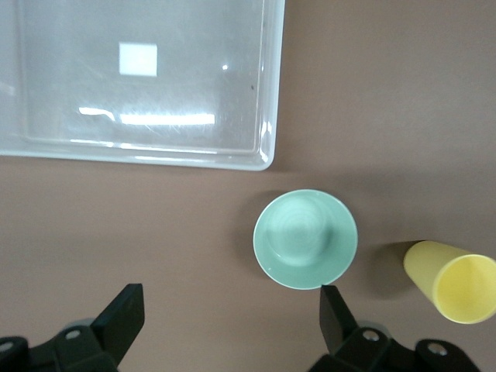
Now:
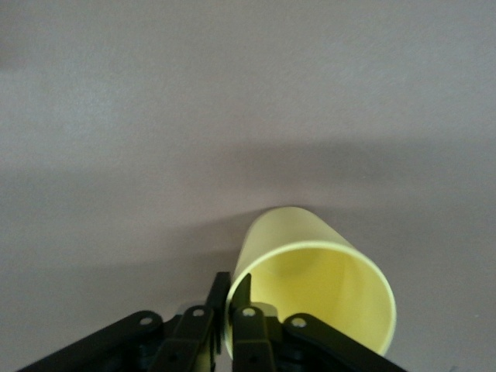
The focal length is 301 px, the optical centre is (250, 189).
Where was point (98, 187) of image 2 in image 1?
[333, 227]
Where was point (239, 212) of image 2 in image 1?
[399, 244]
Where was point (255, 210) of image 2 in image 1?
[407, 244]
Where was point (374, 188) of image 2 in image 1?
[471, 237]
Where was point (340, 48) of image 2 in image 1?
[458, 167]
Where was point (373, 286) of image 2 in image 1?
[480, 284]
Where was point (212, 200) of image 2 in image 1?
[386, 237]
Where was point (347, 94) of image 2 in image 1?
[460, 189]
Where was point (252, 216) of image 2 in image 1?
[405, 247]
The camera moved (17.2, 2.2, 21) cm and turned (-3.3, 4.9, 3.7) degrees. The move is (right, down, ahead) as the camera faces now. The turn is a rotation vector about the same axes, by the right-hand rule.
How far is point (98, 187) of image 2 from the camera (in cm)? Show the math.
In image 1: (333, 227)
Lens distortion: small
Without the rotation = (333, 227) rotated by (3.3, -4.9, -3.7) degrees = (307, 204)
Parallax in x = 307 - 98 = 209 px
Pixels from centre = 307 - 250 = 57 px
Depth = (focal length * move right - pixels from centre * move ahead) / parallax = (301 * 17.2 - 57 * 21) / 209 = (5177.2 - 1197) / 209 = 3980.2 / 209 = 19.0 cm
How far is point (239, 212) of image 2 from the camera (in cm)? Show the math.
In image 1: (399, 244)
Lens distortion: small
Without the rotation = (399, 244) rotated by (3.3, -4.9, -3.7) degrees = (370, 216)
Parallax in x = 370 - 239 = 131 px
Pixels from centre = 370 - 250 = 120 px
Depth = (focal length * move right - pixels from centre * move ahead) / parallax = (301 * 17.2 - 120 * 21) / 131 = (5177.2 - 2520) / 131 = 2657.2 / 131 = 20.3 cm
